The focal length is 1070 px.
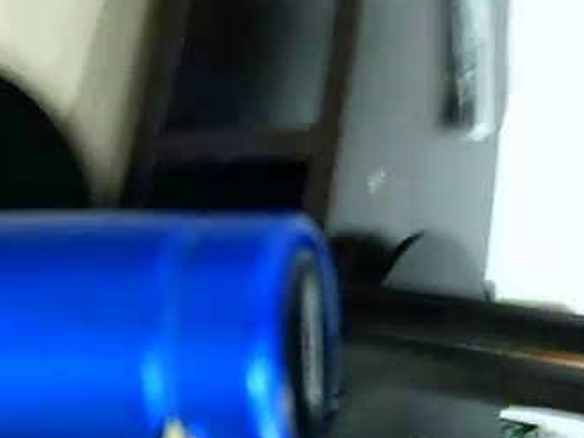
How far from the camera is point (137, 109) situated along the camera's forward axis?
0.441 meters

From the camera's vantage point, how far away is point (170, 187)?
1.346 feet

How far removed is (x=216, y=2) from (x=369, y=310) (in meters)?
0.181

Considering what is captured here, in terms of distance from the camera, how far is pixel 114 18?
1.415ft

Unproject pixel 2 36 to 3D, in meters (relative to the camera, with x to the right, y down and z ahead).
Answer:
(-0.105, -0.069, 0.373)

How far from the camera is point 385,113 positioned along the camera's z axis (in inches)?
15.35

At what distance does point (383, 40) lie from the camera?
1.275ft

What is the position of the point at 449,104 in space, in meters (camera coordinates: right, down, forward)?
(0.069, -0.051, 0.458)

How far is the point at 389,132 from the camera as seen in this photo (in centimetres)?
39.2

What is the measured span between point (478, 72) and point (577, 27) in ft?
1.166

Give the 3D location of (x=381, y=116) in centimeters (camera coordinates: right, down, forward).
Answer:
(3.3, -3.8, 38.8)

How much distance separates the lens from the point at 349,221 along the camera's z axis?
14.24 inches

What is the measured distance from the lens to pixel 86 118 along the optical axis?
0.416m

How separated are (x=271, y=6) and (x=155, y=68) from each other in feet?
0.253

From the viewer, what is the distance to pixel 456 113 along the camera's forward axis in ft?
1.534
